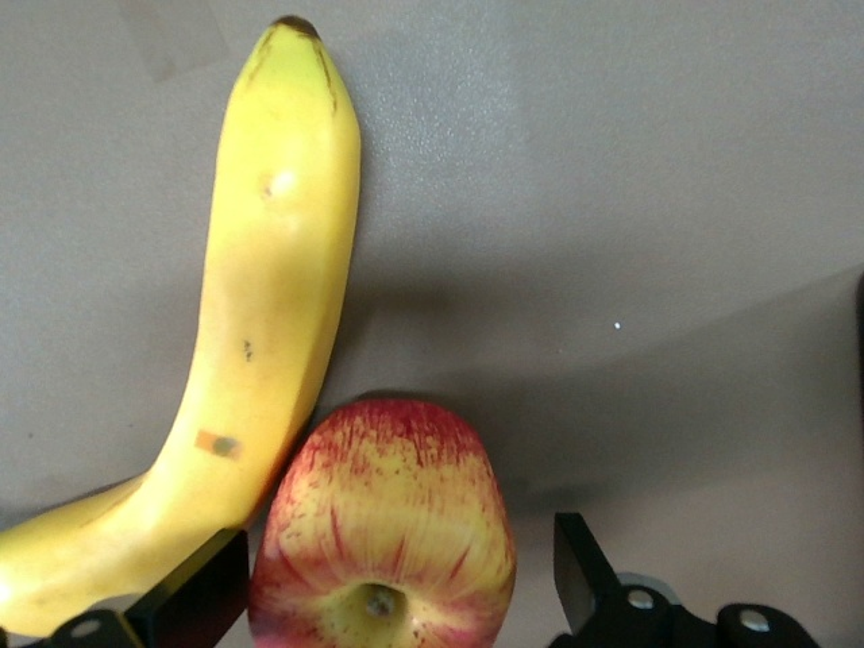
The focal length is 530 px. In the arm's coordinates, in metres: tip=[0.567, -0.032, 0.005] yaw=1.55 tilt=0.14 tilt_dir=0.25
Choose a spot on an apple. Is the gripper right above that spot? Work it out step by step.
Apple: at (385, 533)
Where the gripper would land: (403, 527)
Error right in the image: about -0.002 m
Error up in the image: about 0.028 m
Image right, in the arm's axes = (cos(yaw), sin(yaw)) = (cos(1.55), sin(1.55)) = (0.021, 1.000)
Image up, in the arm's axes = (-sin(yaw), cos(yaw)) = (-1.000, 0.021)
Move = error right * image right + error up * image up = -0.002 * (0.021, 1.000) + 0.028 * (-1.000, 0.021) = (-0.028, -0.001) m
Goal = tip + move = (0.567, -0.032) + (-0.028, -0.001) = (0.539, -0.033) m
Length of the move = sqrt((-0.028)^2 + (-0.001)^2) = 0.028 m
Lined up (within 0.02 m)? 0.028 >= 0.02, so no
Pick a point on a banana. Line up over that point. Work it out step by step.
Banana: at (263, 324)
Where the gripper would land: (403, 527)
Error right in the image: about -0.032 m
Error up in the image: about 0.069 m
Image right, in the arm's axes = (cos(yaw), sin(yaw)) = (cos(1.55), sin(1.55)) = (0.021, 1.000)
Image up, in the arm's axes = (-sin(yaw), cos(yaw)) = (-1.000, 0.021)
Move = error right * image right + error up * image up = -0.032 * (0.021, 1.000) + 0.069 * (-1.000, 0.021) = (-0.070, -0.031) m
Goal = tip + move = (0.567, -0.032) + (-0.070, -0.031) = (0.497, -0.063) m
Length of the move = sqrt((-0.070)^2 + (-0.031)^2) = 0.077 m
Lined up to begin with (within 0.02 m)? 0.077 >= 0.02, so no
